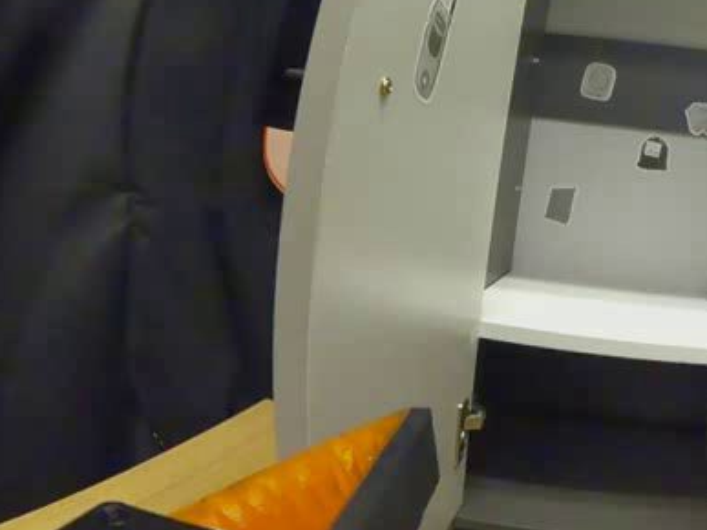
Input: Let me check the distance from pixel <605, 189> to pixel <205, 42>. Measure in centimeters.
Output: 92.9 centimeters.
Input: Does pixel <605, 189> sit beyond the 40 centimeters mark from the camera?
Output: Yes.
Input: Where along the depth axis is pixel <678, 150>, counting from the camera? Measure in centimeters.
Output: 71.4 centimeters.
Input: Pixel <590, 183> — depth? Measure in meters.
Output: 0.776 meters.
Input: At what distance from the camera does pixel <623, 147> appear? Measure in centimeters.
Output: 74.6 centimeters.
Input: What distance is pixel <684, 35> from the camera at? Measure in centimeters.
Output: 67.3 centimeters.
